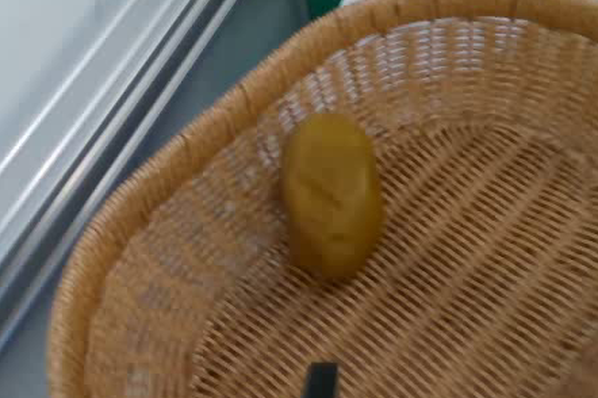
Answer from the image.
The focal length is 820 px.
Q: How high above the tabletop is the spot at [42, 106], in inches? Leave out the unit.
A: 0.0
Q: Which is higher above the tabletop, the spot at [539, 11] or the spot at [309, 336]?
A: spot at [539, 11]
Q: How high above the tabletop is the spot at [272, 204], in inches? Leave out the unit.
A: 1.2
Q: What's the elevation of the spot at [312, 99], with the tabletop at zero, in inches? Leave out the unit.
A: 2.4
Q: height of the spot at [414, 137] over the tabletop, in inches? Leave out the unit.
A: 0.9
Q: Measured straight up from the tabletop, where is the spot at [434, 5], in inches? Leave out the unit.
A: 3.3
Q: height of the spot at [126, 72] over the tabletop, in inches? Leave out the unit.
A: 0.0
